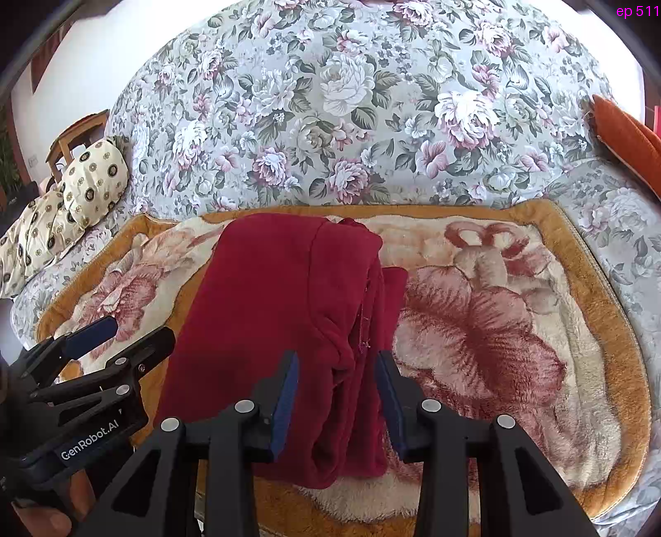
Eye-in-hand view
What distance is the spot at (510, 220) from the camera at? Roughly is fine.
342 mm
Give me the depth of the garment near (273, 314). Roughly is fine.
191 mm
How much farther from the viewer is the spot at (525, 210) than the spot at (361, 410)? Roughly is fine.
180 mm
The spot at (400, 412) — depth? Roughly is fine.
75 mm
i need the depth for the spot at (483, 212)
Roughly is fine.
367 mm
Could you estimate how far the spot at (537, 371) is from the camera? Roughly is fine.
162 mm
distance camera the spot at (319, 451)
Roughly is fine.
125 mm
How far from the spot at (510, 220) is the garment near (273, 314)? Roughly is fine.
402 mm
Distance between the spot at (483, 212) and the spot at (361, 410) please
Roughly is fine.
388 mm
